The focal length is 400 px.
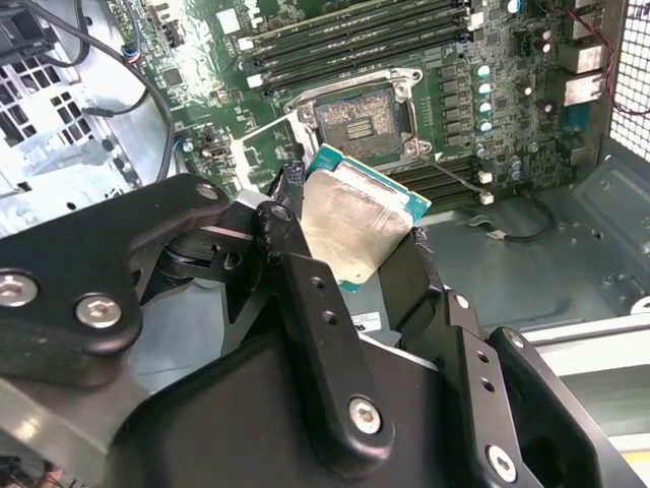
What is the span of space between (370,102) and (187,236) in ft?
0.754

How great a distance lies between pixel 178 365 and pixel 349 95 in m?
0.230

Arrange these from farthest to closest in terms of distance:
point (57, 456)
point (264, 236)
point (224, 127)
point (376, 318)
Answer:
point (224, 127) > point (376, 318) > point (264, 236) > point (57, 456)

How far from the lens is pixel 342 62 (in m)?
0.279

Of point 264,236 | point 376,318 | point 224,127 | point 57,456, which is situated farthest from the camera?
point 224,127

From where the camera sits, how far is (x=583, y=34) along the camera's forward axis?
25.3 cm

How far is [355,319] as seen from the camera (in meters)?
0.281

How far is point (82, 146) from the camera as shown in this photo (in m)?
0.261

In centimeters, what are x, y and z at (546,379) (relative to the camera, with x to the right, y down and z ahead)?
(5.5, 3.4, 9.8)

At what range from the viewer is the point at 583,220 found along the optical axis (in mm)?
273

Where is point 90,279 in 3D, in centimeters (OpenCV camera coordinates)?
(-3.7, 0.6, 6.4)

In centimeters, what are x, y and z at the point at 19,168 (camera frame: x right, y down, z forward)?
(-18.7, -4.6, 24.6)

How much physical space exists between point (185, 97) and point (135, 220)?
24.7 cm

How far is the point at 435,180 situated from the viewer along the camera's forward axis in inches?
12.98

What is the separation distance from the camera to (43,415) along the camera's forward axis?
0.175 ft

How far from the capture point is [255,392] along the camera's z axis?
0.065 m

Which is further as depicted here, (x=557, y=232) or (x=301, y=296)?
(x=557, y=232)

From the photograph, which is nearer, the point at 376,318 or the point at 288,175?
the point at 288,175

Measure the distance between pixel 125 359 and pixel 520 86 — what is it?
12.09 inches

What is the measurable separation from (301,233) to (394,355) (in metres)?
0.040

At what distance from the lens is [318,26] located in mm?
265

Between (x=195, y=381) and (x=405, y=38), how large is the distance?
27.2 centimetres

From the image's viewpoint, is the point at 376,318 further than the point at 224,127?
No
